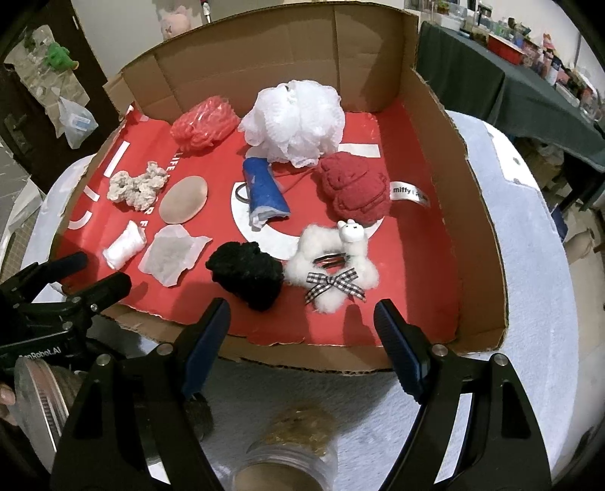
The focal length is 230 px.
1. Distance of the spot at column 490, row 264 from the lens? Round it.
The camera is 8 centimetres from the spot at column 490, row 264.
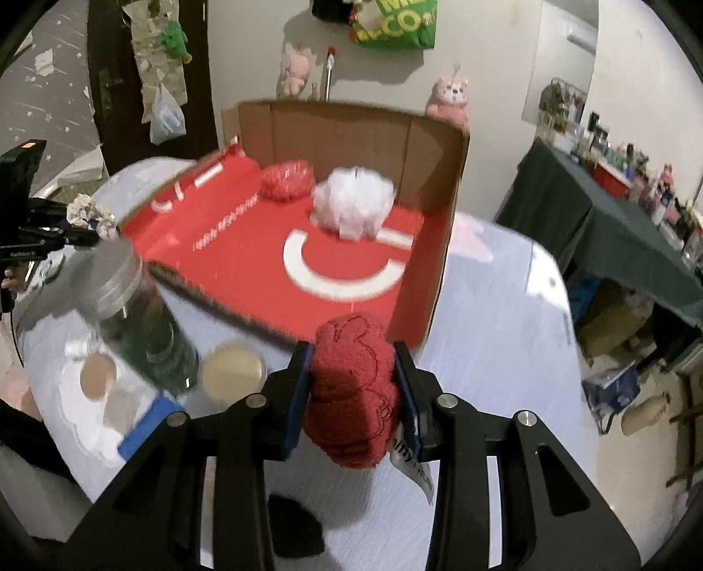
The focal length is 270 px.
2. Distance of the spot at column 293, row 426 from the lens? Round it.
The camera is 8 centimetres from the spot at column 293, row 426.
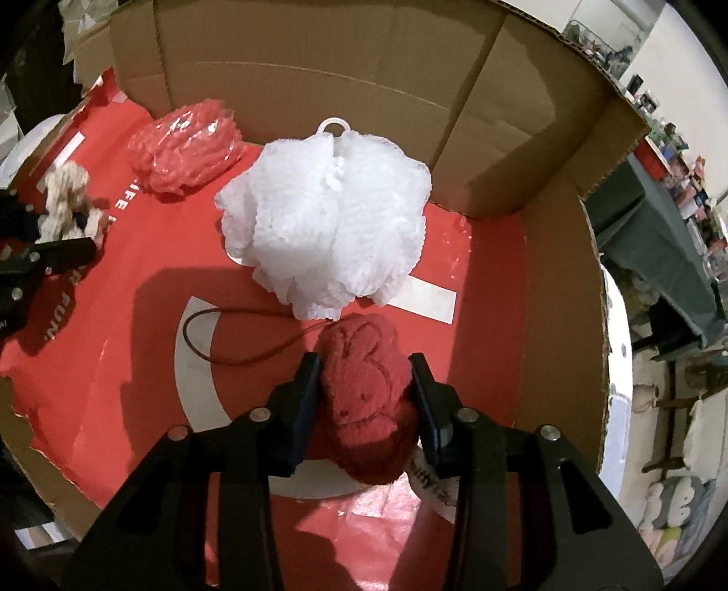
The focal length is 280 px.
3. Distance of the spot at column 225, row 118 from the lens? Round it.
The camera is 13 centimetres from the spot at column 225, row 118.
